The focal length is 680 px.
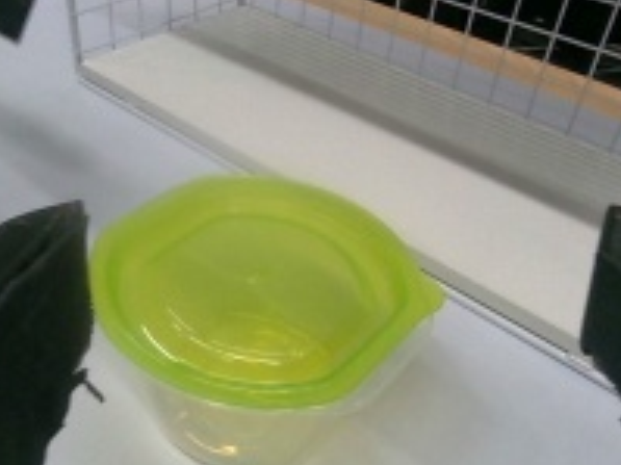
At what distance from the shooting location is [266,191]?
0.26m

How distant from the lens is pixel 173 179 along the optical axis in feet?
1.18

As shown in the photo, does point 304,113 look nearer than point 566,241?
No

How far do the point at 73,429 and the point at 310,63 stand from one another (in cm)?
29.3

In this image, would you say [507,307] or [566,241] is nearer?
[507,307]

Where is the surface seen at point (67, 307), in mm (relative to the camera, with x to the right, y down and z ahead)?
(-30, 9, 82)

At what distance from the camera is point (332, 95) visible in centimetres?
42.1

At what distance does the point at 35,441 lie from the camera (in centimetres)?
7.4

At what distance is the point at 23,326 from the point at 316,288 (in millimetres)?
158

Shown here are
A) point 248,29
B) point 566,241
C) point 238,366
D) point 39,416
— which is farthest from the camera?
point 248,29

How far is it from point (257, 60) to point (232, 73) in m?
0.03

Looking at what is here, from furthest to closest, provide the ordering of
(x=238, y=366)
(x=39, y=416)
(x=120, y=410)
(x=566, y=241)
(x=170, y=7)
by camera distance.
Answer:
(x=170, y=7)
(x=566, y=241)
(x=120, y=410)
(x=238, y=366)
(x=39, y=416)

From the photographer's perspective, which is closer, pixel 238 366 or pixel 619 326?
pixel 619 326

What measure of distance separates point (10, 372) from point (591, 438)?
243 mm

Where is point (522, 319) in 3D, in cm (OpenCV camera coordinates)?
(8.9, 3.7, 29.3)

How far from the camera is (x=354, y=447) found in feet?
0.81

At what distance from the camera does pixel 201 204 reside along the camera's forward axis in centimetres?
24.8

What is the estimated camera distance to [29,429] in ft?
0.24

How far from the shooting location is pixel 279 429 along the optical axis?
0.22 m

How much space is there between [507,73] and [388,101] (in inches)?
5.09

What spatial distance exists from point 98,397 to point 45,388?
17.8 cm

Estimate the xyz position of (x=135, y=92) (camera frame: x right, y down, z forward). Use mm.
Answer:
(-106, -85, 403)

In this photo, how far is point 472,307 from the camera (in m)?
0.30
